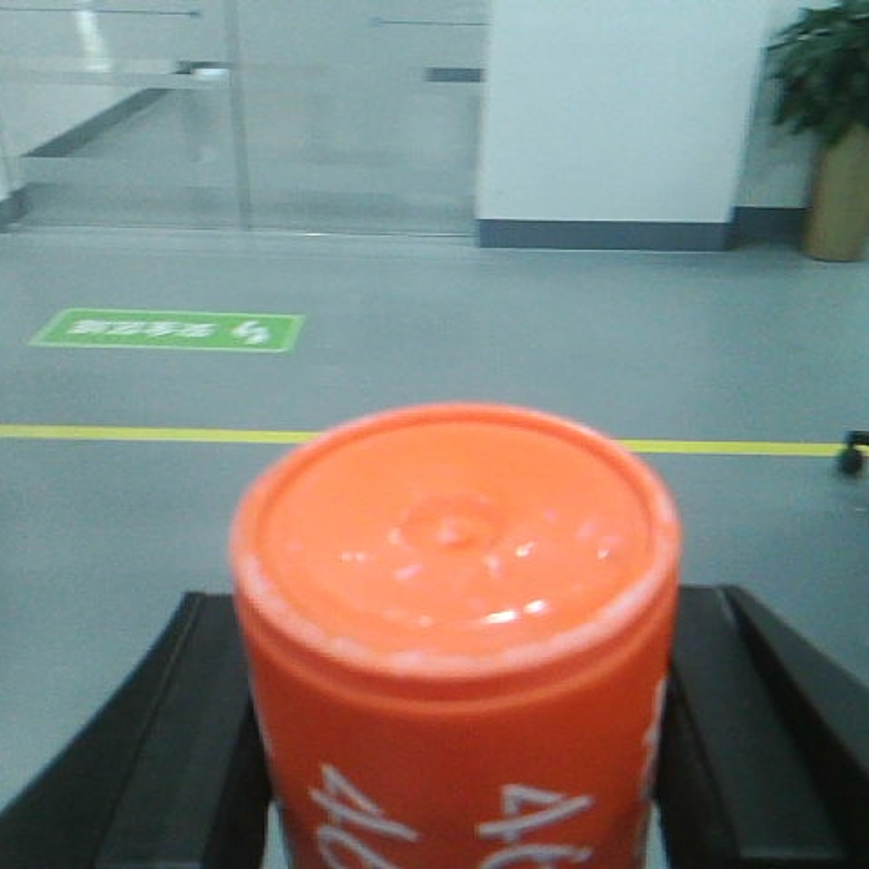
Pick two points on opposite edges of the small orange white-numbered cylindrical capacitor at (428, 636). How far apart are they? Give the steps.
Actual span ≈ 4.1 cm
Edges: (243, 636), (672, 636)
Span in the image = 672 - 243 = 429 px
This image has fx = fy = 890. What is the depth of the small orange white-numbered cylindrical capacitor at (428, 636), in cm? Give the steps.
Distance = focal length × actual span / span in the image = 890 × 4.1 / 429 = 8.5 cm
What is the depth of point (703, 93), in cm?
318.9
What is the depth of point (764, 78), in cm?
325.0
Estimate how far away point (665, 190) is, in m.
3.35
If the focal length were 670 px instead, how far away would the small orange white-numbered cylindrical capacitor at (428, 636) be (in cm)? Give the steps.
Distance = focal length × actual span / span in the image = 670 × 4.1 / 429 = 6.4 cm
